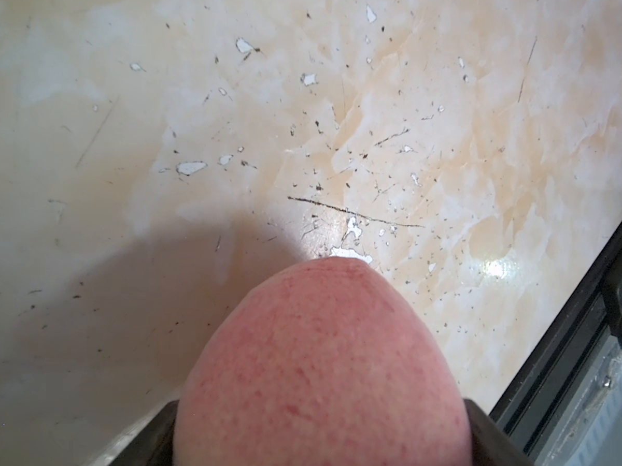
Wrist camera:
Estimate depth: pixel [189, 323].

4.3 inches

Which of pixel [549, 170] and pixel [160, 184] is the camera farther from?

pixel [549, 170]

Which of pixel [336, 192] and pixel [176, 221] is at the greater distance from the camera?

pixel [336, 192]

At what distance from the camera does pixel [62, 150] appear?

3.5 inches

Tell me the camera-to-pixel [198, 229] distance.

4.3 inches

